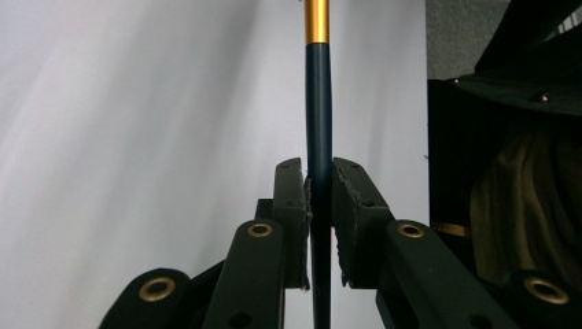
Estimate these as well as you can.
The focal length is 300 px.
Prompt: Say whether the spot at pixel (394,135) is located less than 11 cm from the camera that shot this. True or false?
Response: false

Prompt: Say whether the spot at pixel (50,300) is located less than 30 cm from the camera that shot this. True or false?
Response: true

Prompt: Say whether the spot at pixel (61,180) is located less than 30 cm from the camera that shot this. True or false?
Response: true

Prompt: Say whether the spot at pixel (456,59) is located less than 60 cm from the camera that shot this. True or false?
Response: false

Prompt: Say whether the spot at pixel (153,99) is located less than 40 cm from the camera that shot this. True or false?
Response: true

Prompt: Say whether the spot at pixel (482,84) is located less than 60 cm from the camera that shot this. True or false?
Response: true

